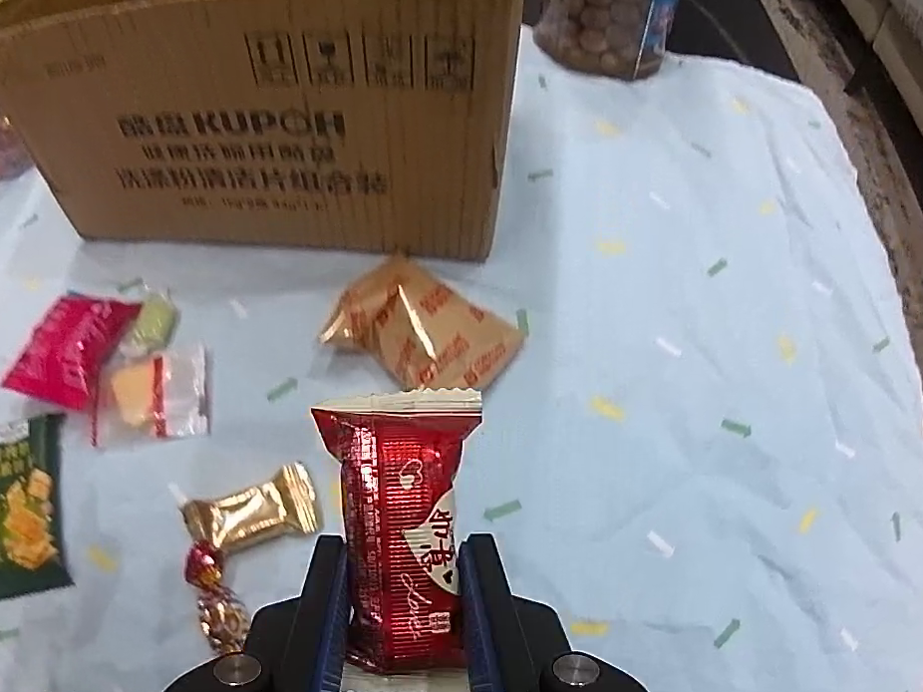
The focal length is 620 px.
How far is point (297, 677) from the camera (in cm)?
7.3
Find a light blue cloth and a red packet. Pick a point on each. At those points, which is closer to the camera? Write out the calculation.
Light blue cloth: pixel (696, 464), depth ≈ 25.4 cm
Red packet: pixel (397, 446), depth ≈ 11.8 cm
Depths: 11.8 < 25.4
Closer to the camera: red packet
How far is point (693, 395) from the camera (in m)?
0.268
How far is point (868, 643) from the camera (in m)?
0.209
